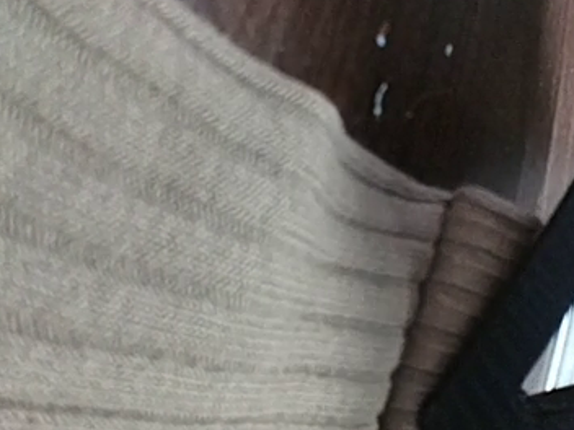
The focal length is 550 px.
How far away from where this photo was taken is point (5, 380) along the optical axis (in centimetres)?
4.1

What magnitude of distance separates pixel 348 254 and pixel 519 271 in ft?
0.08

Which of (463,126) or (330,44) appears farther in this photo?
(463,126)

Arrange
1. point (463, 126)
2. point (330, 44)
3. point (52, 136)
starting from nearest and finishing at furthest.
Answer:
1. point (52, 136)
2. point (330, 44)
3. point (463, 126)

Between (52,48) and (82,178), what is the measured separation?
1.1 cm

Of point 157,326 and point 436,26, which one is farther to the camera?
point 436,26

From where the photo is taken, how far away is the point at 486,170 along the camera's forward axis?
0.11m

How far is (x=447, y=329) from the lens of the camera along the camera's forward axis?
7.9 cm

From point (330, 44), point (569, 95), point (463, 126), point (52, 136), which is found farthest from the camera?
point (569, 95)

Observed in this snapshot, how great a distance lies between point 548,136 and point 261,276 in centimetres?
11.4

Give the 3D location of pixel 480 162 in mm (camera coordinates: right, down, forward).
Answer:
(39, -11, 107)

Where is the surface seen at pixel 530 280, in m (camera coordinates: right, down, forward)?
(0.033, 0.009, 0.069)

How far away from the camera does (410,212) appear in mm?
81

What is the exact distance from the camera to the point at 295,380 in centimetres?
6.6

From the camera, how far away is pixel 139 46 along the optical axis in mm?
48

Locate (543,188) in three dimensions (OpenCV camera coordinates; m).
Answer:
(0.071, -0.009, 0.141)

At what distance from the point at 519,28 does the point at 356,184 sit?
0.07 meters

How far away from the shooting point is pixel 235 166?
0.06 metres

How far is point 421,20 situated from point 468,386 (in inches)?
2.27

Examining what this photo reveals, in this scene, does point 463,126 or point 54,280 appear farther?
point 463,126

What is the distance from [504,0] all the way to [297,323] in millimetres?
87

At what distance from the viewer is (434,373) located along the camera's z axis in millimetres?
79

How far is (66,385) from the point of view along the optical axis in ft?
0.15
